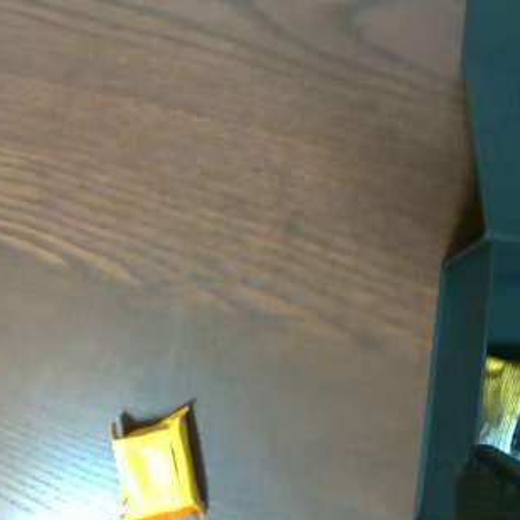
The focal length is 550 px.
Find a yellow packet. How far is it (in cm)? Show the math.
Position in the image: (153, 460)
Edge pixels: (119, 473), (192, 462)
Size in pixels = sqrt((192 - 119)^2 + (473 - 462)^2) = 74 px
Actual size: about 4.9 cm
Distance = focal length * actual size / size in pixels = 550 * 4.9 / 74 = 36.4 cm
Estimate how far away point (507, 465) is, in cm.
8.2
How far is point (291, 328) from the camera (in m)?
0.395
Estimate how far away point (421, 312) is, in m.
0.387
